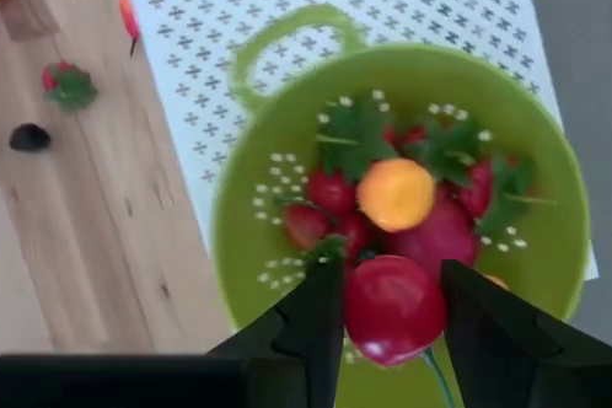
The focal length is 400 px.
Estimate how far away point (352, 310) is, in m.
0.096
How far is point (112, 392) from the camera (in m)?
0.036
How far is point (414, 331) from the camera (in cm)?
9.3
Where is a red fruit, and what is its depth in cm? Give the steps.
Location: (391, 306)
Opposite edges: (395, 256), (395, 364)
Size in pixels = 364 - 256 = 108 px
Physical size ≈ 2.6 cm
Distance = focal length × physical size / size in pixels = 400 × 2.6 / 108 = 9.6 cm
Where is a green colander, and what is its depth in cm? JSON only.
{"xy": [552, 261], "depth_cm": 17.1}
